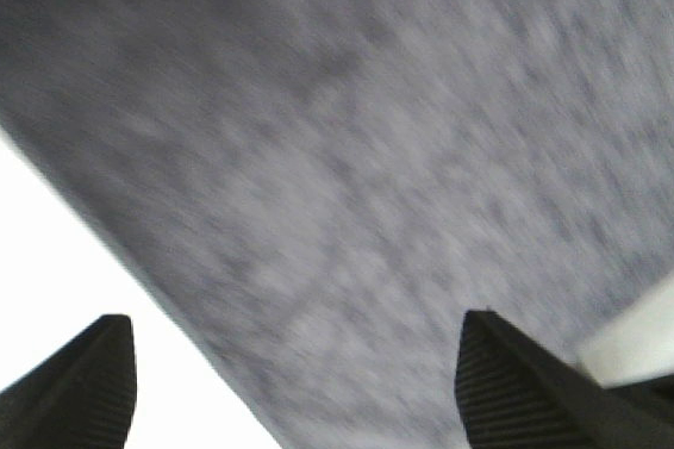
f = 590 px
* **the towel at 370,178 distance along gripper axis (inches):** 5.8
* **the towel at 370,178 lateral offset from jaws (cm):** 3.6 to the right
